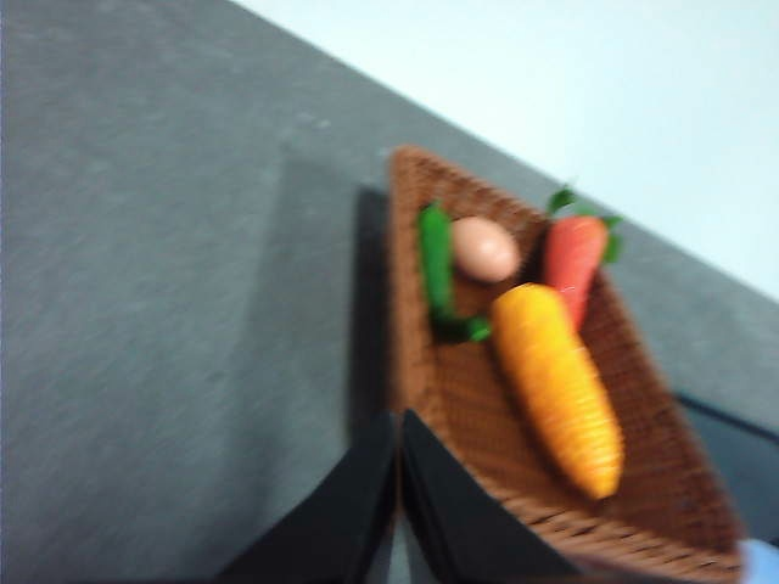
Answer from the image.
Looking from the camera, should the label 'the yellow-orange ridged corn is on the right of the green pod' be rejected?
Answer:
no
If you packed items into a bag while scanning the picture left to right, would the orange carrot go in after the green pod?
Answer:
yes
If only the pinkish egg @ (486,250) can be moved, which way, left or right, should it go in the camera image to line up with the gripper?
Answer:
left
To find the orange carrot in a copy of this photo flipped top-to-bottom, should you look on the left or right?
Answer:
right
